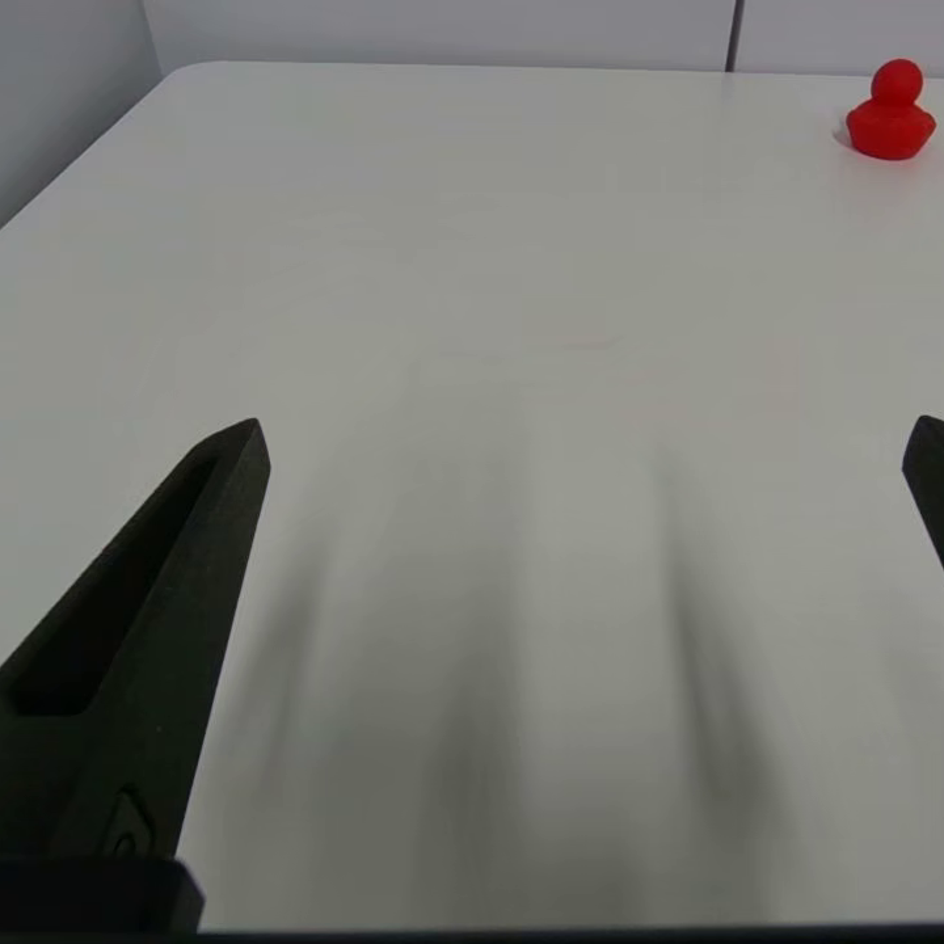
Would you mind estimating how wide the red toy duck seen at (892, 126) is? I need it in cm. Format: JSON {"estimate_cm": 3.8}
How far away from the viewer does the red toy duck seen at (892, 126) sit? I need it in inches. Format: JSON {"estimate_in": 17.9}
